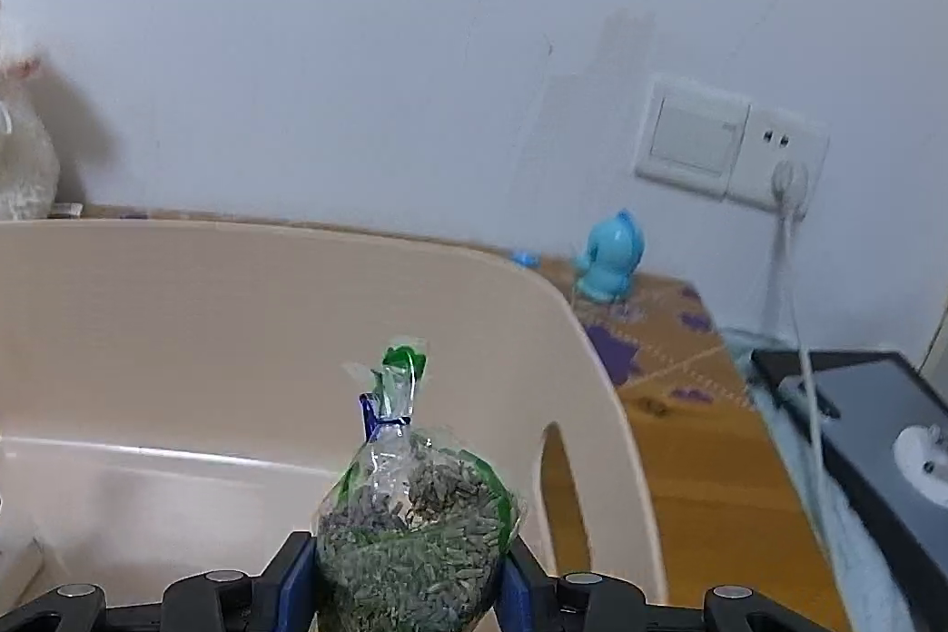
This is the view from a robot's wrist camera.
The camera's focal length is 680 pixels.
Test: the blue figurine width greater than 80 mm? Return a boolean. False
distance camera the blue figurine About 491 mm.
